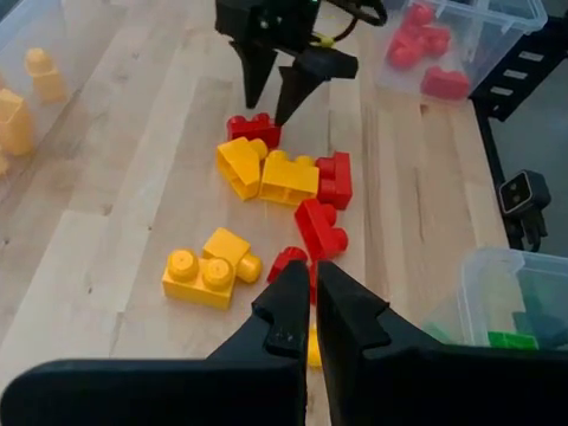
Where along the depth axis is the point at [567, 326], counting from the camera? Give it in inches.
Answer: 14.0 in.
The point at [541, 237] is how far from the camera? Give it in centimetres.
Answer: 46.0 cm.
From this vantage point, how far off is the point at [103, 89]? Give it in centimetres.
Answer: 49.7 cm.
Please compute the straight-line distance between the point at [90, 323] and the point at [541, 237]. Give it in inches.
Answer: 19.6 in.
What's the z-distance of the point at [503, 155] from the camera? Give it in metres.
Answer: 0.573 m.
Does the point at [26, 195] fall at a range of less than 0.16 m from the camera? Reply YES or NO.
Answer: NO.
